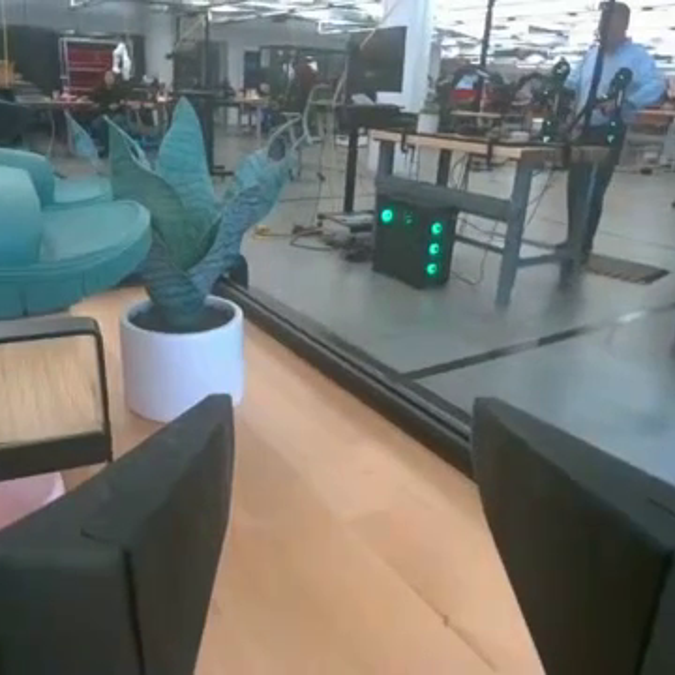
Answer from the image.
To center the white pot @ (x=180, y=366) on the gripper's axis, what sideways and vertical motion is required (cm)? Left: 9.8 centimeters, then down: 12.3 centimeters.
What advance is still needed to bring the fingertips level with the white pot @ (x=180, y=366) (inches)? 12.4 inches.
